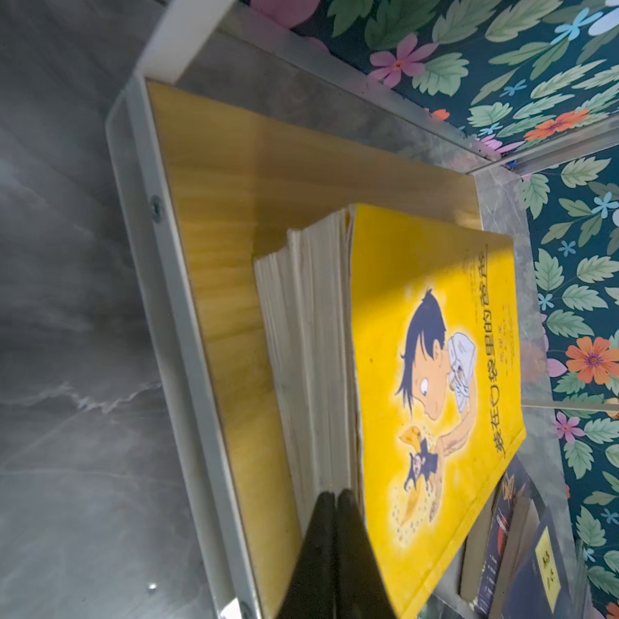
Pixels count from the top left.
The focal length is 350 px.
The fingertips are 4 cm off the shelf.
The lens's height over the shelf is 11 cm.
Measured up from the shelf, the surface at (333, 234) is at 4 cm.
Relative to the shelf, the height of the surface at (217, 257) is 0 cm.
